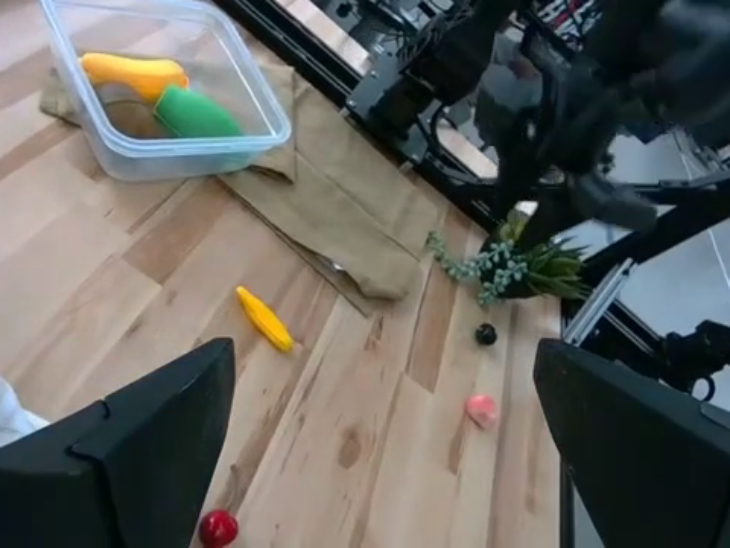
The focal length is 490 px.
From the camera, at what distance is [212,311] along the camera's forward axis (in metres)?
0.39

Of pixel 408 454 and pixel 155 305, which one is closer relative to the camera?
pixel 155 305

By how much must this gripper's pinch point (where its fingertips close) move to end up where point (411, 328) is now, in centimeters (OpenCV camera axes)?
(4.1, 3.7, 40.9)

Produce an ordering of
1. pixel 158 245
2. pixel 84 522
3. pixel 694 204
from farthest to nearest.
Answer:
pixel 694 204, pixel 158 245, pixel 84 522

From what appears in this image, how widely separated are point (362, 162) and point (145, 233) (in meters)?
0.30

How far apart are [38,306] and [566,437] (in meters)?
0.34

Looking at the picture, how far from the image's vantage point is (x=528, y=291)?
594 millimetres

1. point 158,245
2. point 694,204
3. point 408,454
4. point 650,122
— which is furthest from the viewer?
point 694,204

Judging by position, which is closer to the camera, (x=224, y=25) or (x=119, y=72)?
(x=119, y=72)

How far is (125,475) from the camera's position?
61mm

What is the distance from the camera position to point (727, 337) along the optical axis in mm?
736

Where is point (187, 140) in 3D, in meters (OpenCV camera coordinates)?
(-0.135, -0.102, 0.373)

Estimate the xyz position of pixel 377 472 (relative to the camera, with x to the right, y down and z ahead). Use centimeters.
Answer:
(1.1, 16.5, 40.9)

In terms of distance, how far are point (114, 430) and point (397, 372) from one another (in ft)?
1.40

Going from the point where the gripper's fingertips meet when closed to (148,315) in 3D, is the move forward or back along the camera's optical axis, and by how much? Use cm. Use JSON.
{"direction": "forward", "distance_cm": 25.0}

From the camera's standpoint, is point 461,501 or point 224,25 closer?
point 461,501

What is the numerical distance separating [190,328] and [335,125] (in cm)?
34.9

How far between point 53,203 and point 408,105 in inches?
16.93

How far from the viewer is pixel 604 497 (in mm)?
85

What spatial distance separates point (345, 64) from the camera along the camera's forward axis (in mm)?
677

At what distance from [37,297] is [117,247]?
0.226ft

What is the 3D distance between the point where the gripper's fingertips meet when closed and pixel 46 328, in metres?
0.30

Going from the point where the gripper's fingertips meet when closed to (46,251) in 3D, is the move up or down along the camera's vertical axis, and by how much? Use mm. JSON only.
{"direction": "up", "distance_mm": 36}

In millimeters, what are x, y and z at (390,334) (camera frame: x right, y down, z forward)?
(25, 60, 497)

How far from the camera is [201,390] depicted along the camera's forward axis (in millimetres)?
84

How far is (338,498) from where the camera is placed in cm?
37.6

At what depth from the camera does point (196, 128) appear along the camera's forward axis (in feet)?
1.39
